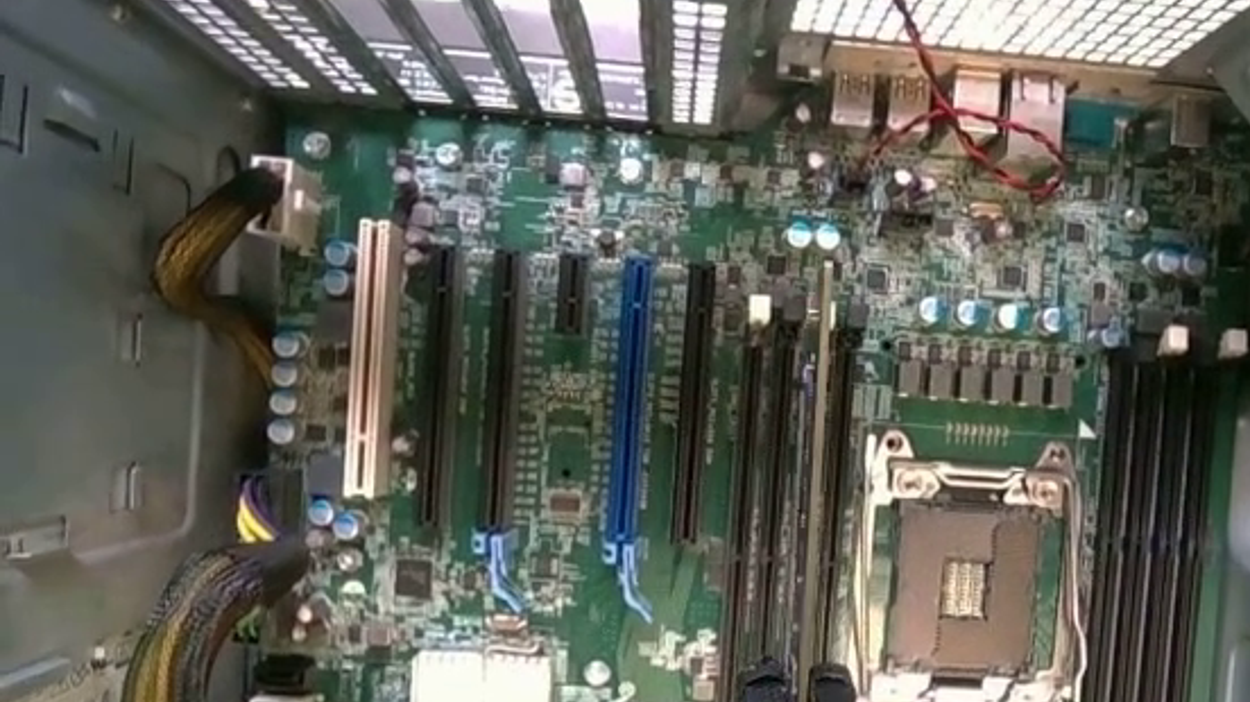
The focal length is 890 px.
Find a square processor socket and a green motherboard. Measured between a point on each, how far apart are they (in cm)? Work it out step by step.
Square processor socket: pixel (963, 605), depth ≈ 30.0 cm
Green motherboard: pixel (515, 628), depth ≈ 29.3 cm
Difference across the image ≈ 14.9 cm
Depth difference = 30.0 - 29.3 = 0.7 cm
Straight-line distance = sqrt(difference across the image^2 + depth difference^2) = sqrt(14.9^2 + 0.7^2) = 14.9 cm
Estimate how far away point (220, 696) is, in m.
0.280
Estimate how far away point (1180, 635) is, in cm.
30.0
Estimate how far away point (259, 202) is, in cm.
22.7
